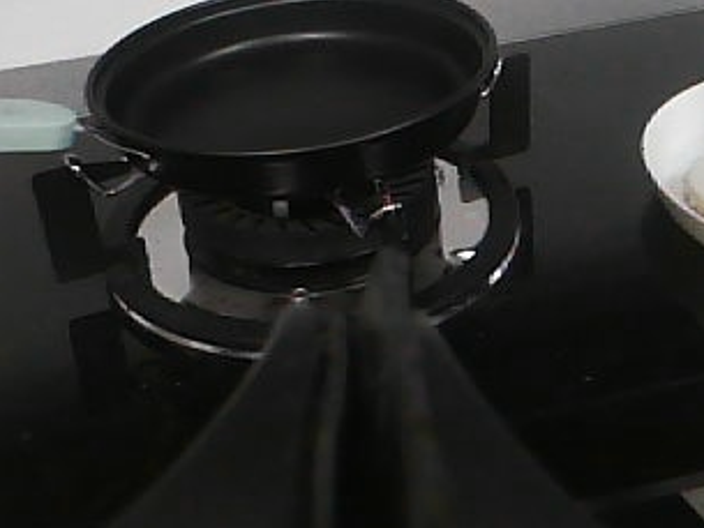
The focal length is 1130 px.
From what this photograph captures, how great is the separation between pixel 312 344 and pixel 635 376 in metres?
0.312

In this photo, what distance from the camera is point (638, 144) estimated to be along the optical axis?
0.552 m

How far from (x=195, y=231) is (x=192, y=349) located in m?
0.054

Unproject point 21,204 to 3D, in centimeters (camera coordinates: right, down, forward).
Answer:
(-16.1, -3.0, 55.6)

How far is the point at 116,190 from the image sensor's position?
443mm

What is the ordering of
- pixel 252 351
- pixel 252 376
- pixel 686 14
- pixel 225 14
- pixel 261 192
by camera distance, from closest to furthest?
pixel 252 376
pixel 261 192
pixel 252 351
pixel 225 14
pixel 686 14

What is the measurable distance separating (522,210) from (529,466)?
0.424m

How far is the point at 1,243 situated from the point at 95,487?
7.13 inches

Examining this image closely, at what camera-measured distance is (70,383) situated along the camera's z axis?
1.416 ft

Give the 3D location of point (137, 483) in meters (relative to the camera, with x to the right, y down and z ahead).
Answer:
(-0.070, 0.071, 0.384)

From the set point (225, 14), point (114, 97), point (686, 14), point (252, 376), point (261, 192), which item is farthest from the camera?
point (686, 14)

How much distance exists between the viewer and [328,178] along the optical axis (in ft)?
1.268

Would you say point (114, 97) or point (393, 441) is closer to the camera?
point (393, 441)

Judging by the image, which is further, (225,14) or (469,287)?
(225,14)

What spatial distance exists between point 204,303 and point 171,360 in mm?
28

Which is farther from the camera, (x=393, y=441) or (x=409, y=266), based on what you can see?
(x=409, y=266)

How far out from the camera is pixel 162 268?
18.59 inches

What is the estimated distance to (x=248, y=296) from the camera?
1.474 feet

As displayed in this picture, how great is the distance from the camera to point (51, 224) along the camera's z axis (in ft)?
1.463

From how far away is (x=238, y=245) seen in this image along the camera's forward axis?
1.468 ft

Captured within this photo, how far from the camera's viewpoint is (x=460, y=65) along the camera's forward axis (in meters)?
0.465

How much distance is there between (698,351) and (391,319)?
324 millimetres

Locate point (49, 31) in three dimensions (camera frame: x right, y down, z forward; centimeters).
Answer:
(-19.0, -14.6, 70.2)
